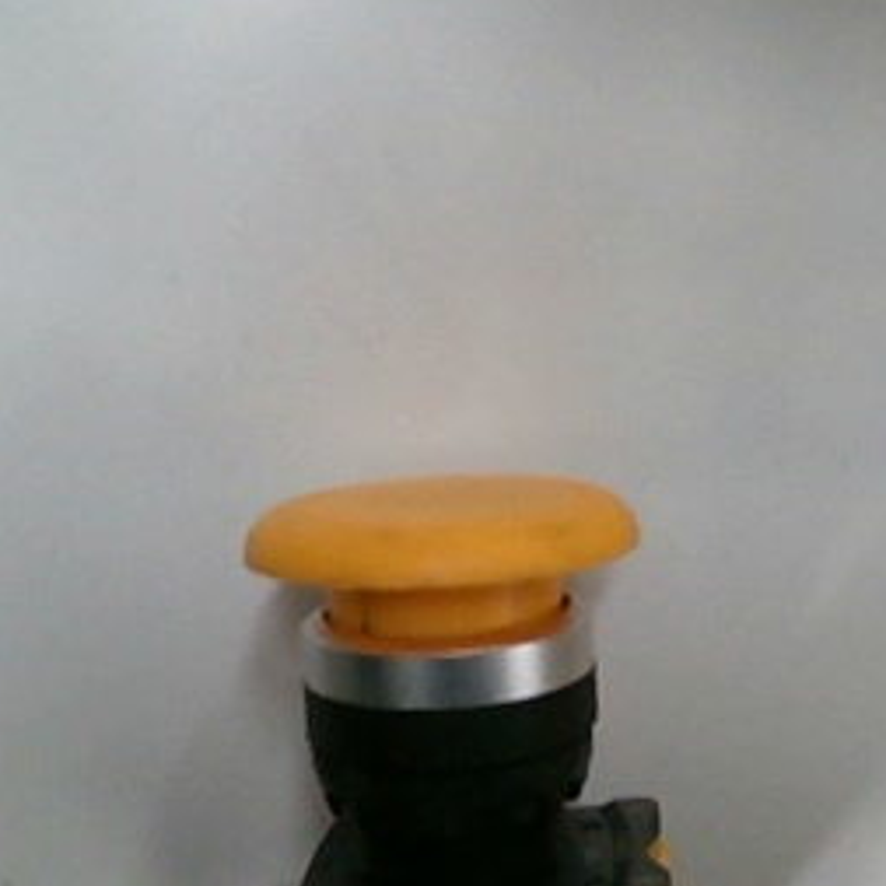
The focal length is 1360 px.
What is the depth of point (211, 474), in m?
0.15
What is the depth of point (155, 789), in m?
0.16
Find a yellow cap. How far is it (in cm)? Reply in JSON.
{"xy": [428, 562], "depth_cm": 12.9}
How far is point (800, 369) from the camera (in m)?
0.16
